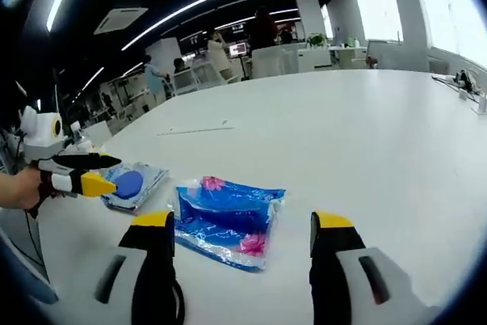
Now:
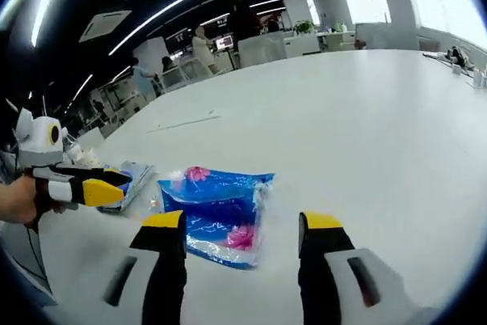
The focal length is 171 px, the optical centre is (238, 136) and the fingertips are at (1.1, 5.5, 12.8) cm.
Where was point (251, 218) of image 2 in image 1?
[263, 228]
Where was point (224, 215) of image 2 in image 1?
[238, 224]
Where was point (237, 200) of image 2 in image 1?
[253, 212]
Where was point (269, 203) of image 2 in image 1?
[280, 216]
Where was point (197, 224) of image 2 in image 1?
[212, 230]
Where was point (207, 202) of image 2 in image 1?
[224, 212]
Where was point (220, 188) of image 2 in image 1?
[235, 200]
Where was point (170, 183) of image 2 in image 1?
[187, 190]
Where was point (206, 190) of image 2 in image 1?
[221, 200]
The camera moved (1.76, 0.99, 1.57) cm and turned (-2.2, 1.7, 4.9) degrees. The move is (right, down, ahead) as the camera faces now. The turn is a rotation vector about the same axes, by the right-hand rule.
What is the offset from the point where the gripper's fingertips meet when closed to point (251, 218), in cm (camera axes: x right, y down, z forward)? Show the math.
In image 1: (263, 228)
Lens distortion: too large to triangulate
Estimated depth ≈ 14.4 cm
Right of the camera ≈ 1.2 cm
Down from the camera ≈ 7.5 cm
Offset = (right, down, depth) - fingertips = (1.2, 7.5, 14.4) - (1.1, 5.5, 12.8) = (0.1, 2.0, 1.6) cm
Is that point where the fingertips would close? no
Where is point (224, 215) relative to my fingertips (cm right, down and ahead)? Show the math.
In image 1: (238, 224)
Lens distortion: too large to triangulate
Estimated depth ≈ 15.0 cm
Right of the camera ≈ -1.4 cm
Down from the camera ≈ 7.5 cm
Offset = (right, down, depth) - fingertips = (-1.4, 7.5, 15.0) - (1.1, 5.5, 12.8) = (-2.5, 2.0, 2.2) cm
Is that point where the fingertips would close? no
